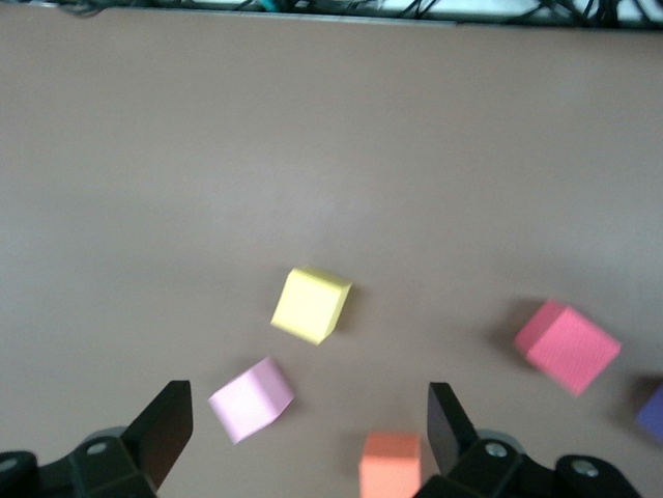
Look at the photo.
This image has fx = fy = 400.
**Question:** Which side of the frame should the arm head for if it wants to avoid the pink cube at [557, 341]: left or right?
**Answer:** Left

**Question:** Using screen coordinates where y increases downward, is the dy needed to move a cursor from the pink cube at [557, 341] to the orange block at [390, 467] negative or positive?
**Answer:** Positive

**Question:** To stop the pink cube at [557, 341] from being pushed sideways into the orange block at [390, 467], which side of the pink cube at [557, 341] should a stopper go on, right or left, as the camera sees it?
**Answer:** Left

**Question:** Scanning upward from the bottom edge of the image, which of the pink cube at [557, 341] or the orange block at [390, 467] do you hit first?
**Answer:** The orange block

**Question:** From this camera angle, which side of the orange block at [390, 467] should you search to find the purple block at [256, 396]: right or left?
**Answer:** Left

